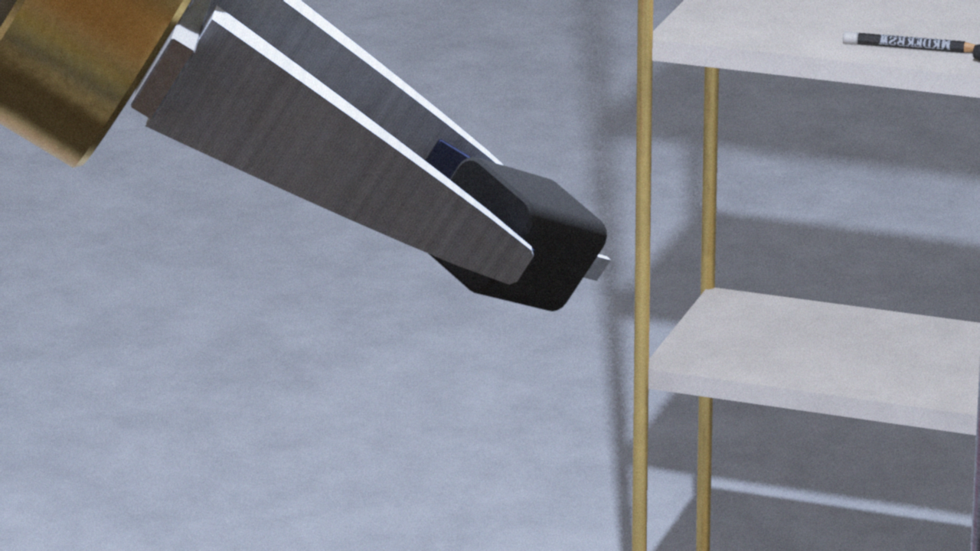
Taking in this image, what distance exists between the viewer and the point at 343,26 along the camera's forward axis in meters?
4.279

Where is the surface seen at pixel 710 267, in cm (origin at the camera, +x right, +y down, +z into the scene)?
(16.4, -0.6, 288.8)

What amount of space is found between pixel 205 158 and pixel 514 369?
613 millimetres

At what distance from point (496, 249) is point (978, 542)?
0.445 meters

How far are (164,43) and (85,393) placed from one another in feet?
8.232

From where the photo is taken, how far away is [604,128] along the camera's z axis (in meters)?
3.973

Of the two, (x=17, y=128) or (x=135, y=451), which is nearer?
(x=17, y=128)

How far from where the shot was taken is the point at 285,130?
2.894 feet

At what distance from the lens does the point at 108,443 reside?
327.0cm

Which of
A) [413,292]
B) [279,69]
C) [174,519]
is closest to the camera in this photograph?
[279,69]

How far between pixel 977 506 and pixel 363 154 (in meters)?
0.465

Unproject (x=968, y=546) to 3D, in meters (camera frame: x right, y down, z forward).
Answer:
(0.379, 0.215, 3.082)

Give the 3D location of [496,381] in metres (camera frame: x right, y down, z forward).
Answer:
(0.006, 0.092, 3.385)

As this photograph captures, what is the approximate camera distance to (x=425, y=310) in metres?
3.534

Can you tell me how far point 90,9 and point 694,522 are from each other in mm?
2282

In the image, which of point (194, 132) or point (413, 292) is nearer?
point (194, 132)

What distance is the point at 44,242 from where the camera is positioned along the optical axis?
3.692 meters

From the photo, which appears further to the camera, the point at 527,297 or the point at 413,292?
the point at 413,292

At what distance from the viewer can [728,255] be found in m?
3.654

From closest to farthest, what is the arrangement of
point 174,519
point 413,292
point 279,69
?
point 279,69 < point 174,519 < point 413,292

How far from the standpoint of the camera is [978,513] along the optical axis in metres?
1.297

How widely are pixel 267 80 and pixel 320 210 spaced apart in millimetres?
2891

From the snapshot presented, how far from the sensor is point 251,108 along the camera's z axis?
0.880 m
